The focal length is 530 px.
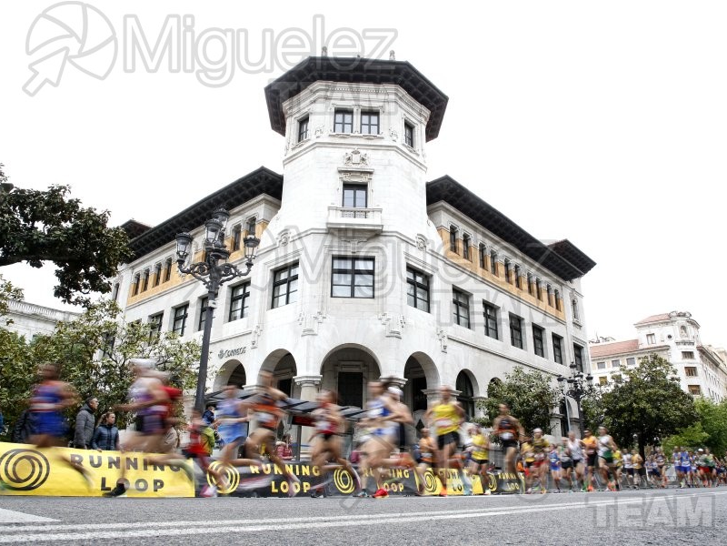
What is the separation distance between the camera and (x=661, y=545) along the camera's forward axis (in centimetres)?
375

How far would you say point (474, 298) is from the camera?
29.8 meters

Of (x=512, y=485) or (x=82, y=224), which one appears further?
(x=512, y=485)

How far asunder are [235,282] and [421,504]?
851 inches

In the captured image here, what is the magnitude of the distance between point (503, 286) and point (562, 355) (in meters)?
8.47

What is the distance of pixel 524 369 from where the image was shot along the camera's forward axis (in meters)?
32.2

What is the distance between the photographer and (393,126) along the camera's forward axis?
2791 centimetres

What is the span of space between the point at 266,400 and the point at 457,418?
425 centimetres

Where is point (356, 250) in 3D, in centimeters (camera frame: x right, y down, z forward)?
(-31, -106, 2525)

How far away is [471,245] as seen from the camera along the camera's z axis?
31091mm

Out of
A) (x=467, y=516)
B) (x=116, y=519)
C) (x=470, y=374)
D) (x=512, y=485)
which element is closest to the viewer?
(x=116, y=519)

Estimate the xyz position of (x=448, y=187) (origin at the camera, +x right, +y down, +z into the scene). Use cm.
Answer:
(466, -471, 2916)

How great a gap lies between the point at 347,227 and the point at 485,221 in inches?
439

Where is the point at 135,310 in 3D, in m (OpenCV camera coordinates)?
(-15.32, 2.53, 36.38)

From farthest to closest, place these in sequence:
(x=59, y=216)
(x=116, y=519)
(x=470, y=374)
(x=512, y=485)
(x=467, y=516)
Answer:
(x=470, y=374) → (x=512, y=485) → (x=59, y=216) → (x=467, y=516) → (x=116, y=519)

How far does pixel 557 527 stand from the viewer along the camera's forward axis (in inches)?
200

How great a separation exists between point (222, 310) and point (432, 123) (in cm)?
1602

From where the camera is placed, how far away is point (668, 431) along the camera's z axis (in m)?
31.7

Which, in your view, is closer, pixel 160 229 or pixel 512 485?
pixel 512 485

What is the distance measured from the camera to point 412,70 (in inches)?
1115

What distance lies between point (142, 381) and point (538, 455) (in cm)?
1411

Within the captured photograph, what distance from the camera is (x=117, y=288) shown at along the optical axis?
39.4 metres

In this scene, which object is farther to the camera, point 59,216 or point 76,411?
point 76,411
